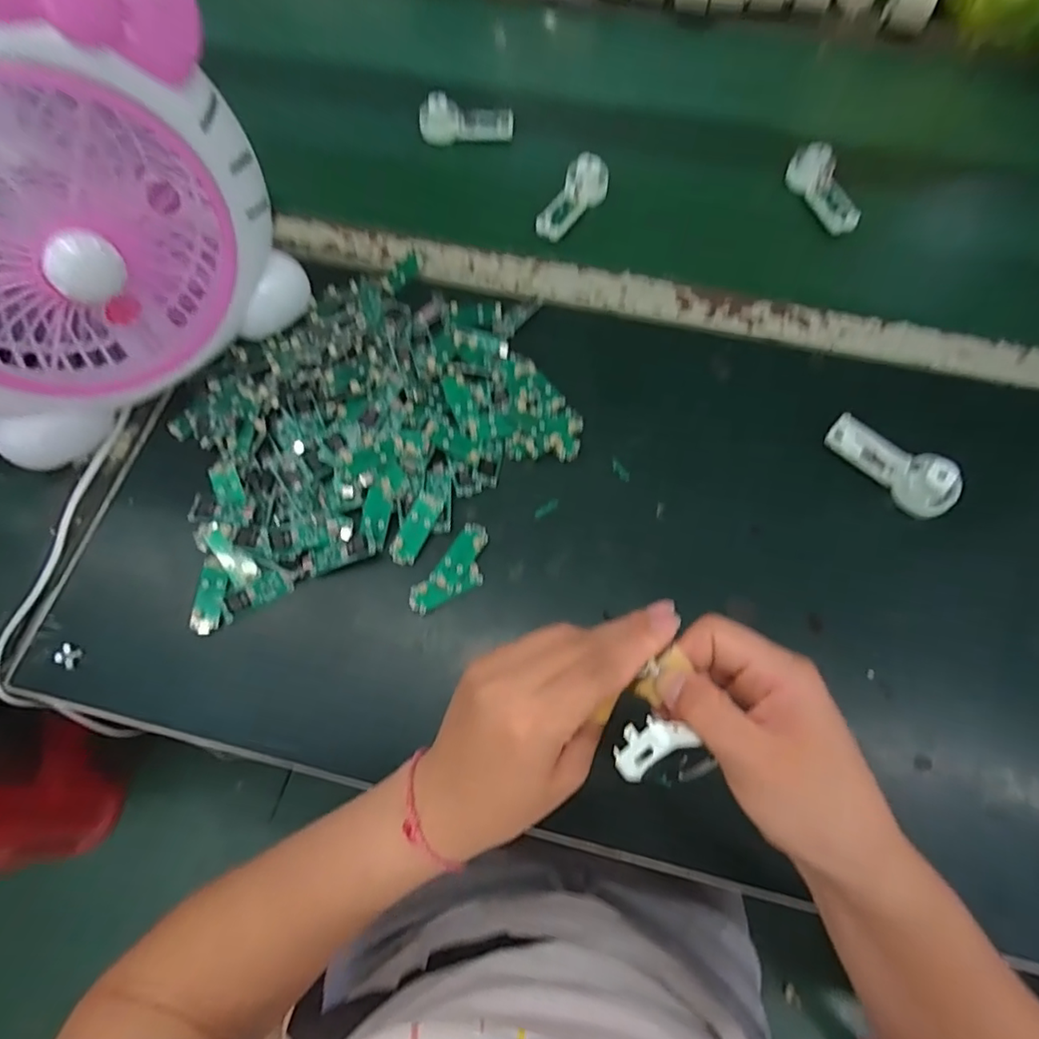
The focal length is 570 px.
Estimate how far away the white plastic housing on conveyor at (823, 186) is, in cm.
53.4
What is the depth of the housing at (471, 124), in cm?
58.2
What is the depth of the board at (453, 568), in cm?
40.1
